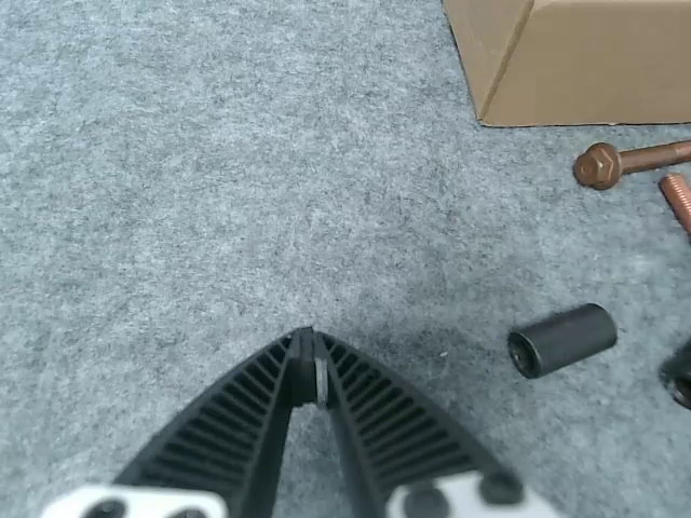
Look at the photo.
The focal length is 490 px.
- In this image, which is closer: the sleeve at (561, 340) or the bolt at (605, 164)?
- Should be the sleeve.
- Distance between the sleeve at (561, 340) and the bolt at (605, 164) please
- The distance is about 0.087 m.
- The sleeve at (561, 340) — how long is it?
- close to 0.038 m
